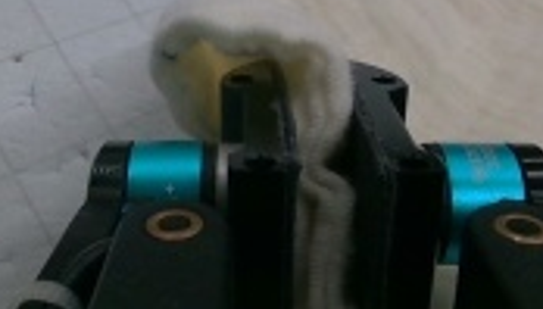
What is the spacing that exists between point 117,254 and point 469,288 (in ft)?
0.119

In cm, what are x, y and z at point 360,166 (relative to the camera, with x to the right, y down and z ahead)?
(1.1, 0.1, 8.9)

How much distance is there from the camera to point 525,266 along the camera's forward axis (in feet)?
0.220

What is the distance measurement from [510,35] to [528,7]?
1.3cm

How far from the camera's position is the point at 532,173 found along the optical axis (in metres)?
0.085

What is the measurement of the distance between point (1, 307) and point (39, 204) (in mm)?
19

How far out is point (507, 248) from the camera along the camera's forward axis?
0.229 feet

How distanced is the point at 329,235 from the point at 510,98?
8.2cm

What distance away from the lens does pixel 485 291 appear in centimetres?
6.9

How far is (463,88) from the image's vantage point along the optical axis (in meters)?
0.151

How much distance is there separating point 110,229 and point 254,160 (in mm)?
18

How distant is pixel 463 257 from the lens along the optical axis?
76mm

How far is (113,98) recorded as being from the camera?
0.449 ft

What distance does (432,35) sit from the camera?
0.155 m

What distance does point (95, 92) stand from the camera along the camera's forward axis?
5.37 inches

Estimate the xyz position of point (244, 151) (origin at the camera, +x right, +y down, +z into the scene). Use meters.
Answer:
(-0.003, -0.001, 0.084)

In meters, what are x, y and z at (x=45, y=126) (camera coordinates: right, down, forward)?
(-0.044, -0.006, 0.129)
